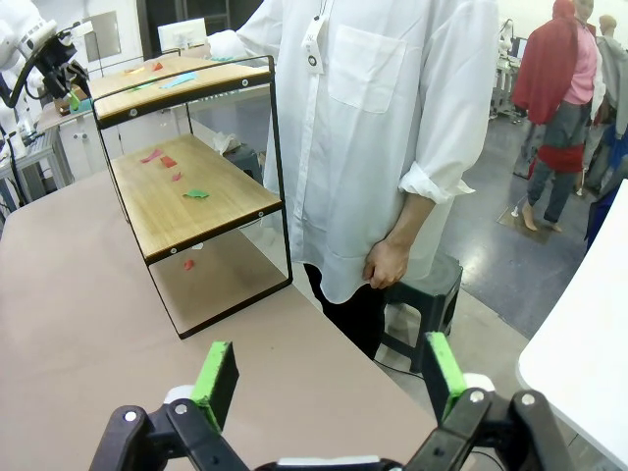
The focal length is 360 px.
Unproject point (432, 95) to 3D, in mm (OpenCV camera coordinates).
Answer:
(180, -227, 494)

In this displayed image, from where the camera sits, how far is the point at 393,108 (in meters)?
0.528

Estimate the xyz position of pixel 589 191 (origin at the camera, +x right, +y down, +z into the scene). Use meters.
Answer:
(2.481, -0.463, 2.507)

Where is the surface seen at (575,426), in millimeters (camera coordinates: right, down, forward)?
(359, 253, 345)

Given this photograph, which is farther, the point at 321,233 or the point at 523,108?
the point at 523,108

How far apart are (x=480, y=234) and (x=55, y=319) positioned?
2154 mm

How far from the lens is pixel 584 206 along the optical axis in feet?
7.542

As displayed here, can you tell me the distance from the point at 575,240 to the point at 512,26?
3.046 m

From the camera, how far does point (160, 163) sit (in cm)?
62.3

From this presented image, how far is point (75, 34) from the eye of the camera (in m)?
0.530

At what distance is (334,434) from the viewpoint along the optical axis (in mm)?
385

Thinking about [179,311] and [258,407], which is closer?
[258,407]

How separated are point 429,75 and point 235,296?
0.472 meters

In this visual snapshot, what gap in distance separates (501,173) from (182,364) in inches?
116.84

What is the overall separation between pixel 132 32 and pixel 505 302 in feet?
21.765

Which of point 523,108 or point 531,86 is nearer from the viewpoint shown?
point 531,86

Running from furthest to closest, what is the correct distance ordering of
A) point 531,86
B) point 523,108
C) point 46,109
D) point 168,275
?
point 46,109 → point 523,108 → point 531,86 → point 168,275

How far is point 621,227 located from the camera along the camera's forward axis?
0.702 meters

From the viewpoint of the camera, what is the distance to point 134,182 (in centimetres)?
56.7

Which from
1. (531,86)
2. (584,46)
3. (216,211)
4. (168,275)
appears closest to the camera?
(216,211)

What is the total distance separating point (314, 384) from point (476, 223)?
2.023 meters

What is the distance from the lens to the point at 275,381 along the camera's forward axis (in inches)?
17.61

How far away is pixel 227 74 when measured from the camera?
15.05 inches
